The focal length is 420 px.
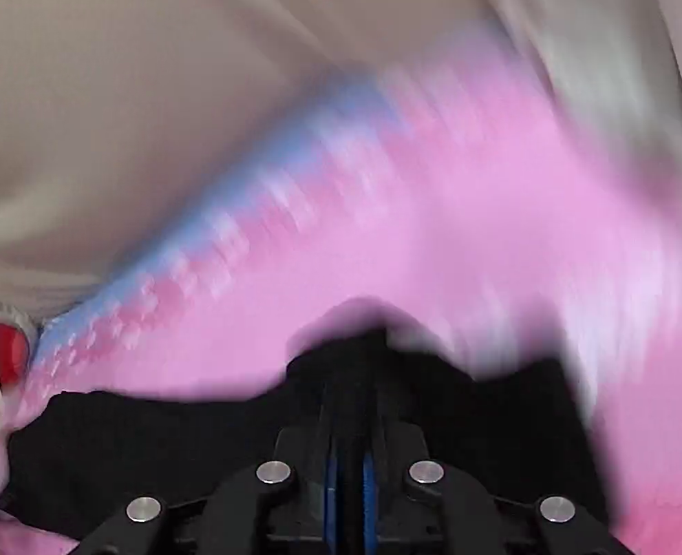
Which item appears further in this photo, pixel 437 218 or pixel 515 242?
pixel 437 218

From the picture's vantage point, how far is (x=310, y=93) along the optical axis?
0.48 meters

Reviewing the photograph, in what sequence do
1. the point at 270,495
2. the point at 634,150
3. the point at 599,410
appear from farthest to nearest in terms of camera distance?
1. the point at 634,150
2. the point at 599,410
3. the point at 270,495

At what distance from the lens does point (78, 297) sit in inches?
26.78

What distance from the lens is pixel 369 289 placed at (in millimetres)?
309

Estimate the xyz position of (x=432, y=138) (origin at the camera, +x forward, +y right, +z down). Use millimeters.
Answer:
(362, 81, -124)

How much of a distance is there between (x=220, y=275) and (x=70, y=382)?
16.26 inches

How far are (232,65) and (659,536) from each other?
0.51 m

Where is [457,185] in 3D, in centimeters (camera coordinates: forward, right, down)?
(31.5, 8.9, -7.1)

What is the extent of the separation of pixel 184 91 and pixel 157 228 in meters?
0.24

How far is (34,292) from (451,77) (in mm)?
747

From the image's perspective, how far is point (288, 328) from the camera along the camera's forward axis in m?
0.34

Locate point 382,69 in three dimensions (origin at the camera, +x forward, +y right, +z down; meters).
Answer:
(0.426, 0.043, -0.226)

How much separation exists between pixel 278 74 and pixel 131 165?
0.694 ft

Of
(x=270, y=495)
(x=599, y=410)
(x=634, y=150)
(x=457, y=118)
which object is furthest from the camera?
(x=457, y=118)

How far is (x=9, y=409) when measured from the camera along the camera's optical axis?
83.0 centimetres

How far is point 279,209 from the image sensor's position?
0.46 metres

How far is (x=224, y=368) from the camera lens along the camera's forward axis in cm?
36.0

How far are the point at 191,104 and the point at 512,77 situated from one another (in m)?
0.34

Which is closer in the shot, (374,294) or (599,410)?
(599,410)

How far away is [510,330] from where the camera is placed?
226 millimetres

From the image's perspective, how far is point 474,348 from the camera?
0.763 ft

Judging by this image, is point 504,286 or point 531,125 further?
point 531,125
